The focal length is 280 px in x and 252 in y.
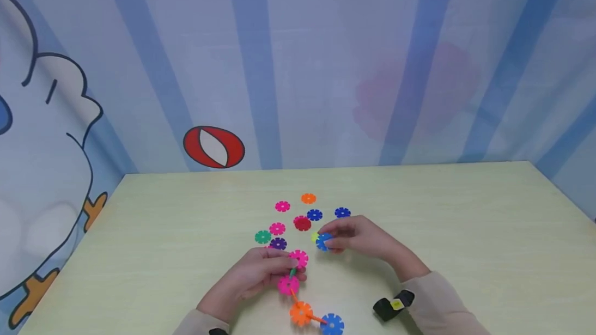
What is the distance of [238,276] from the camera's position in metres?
0.39

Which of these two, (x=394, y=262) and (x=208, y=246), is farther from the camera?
(x=208, y=246)

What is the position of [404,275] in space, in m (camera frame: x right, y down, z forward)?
(0.149, 0.168, 0.404)

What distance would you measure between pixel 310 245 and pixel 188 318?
0.25 m

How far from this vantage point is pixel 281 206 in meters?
0.61

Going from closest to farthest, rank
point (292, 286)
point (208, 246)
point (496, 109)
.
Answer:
point (292, 286)
point (208, 246)
point (496, 109)

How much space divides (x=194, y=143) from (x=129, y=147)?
158 millimetres

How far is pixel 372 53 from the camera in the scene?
0.50 meters

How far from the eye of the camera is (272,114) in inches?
23.25

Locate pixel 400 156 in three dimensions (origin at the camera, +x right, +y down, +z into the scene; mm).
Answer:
(240, -29, 683)

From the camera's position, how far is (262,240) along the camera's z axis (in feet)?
1.77

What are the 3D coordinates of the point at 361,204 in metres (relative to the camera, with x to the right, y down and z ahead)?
(0.135, 0.089, 0.615)

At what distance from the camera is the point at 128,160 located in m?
0.67

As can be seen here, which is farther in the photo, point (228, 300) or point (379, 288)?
point (379, 288)

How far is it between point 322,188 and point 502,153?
440 mm

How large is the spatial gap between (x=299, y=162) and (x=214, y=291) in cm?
38.9

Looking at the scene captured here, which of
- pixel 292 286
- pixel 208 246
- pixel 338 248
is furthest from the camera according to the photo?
pixel 208 246

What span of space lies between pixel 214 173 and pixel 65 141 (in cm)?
30.0

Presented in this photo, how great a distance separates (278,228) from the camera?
1.847ft

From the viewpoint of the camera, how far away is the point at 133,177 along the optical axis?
67.5cm

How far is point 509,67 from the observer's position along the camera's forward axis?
1.827 ft

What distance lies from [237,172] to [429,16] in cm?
51.2
